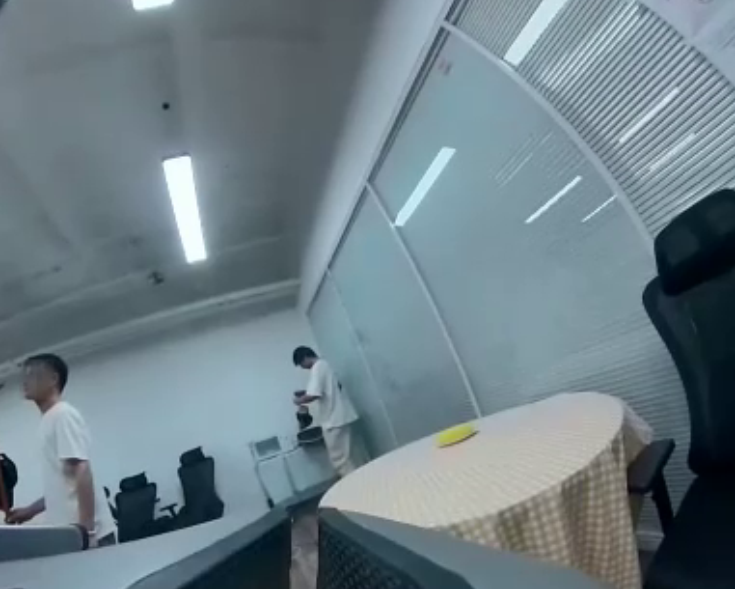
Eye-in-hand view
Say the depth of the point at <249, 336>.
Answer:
3542 millimetres
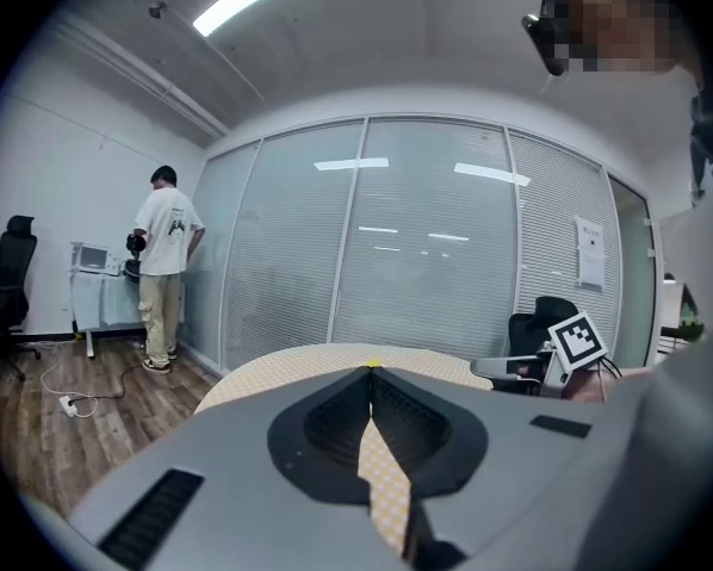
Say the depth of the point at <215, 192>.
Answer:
1521 millimetres
